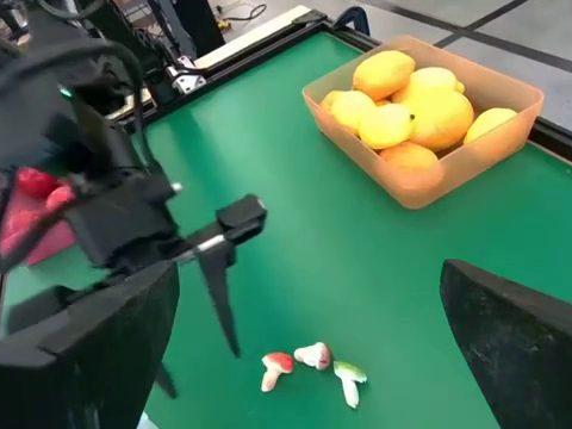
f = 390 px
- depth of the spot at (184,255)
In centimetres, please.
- 27.6 cm
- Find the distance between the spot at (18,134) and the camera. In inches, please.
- 8.3 in
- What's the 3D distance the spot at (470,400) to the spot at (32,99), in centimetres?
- 37.4 cm
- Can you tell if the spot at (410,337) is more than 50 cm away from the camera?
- no
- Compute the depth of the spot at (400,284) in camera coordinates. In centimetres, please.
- 39.8 cm
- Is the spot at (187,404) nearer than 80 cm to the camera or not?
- yes
